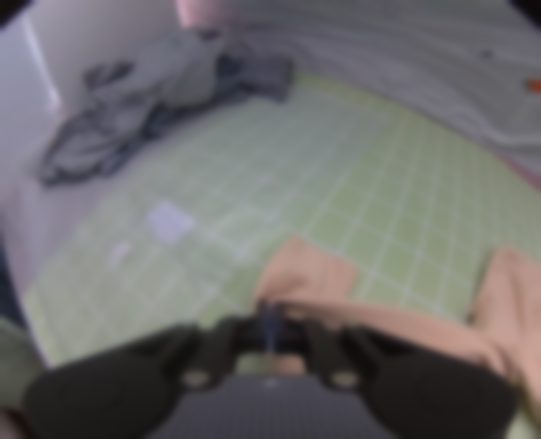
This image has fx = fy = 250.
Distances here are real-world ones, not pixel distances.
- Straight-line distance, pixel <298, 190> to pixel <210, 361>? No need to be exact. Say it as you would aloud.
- Two hundred thirty-nine millimetres.
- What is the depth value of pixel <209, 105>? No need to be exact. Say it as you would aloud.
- Four hundred three millimetres.
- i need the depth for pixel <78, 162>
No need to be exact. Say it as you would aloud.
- Three hundred one millimetres.
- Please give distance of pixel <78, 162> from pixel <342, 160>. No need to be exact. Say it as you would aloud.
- Four hundred millimetres.
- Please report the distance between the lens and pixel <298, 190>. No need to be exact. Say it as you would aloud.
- Two hundred eighty millimetres.
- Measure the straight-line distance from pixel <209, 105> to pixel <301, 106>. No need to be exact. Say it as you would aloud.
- One hundred sixty-seven millimetres.
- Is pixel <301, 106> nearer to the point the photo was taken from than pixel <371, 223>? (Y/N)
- N.
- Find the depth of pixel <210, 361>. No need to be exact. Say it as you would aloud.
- Sixty-eight millimetres.
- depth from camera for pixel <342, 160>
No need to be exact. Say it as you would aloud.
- Three hundred nine millimetres.
